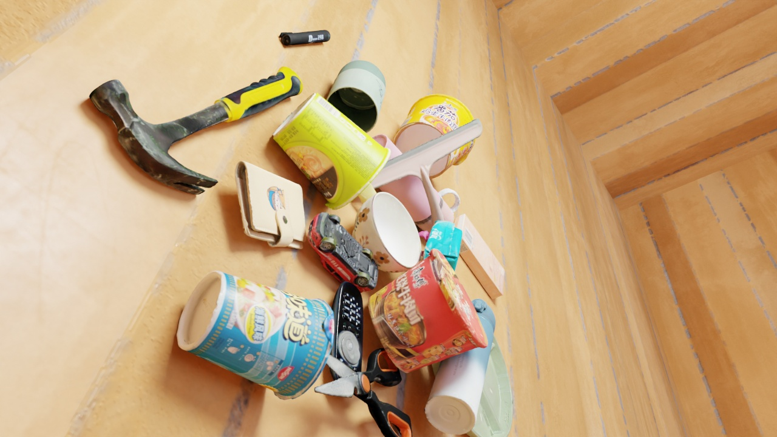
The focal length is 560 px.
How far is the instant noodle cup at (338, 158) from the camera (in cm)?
71.7
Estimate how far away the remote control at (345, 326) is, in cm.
64.6
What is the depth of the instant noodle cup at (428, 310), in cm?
70.8
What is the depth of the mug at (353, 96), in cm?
87.8
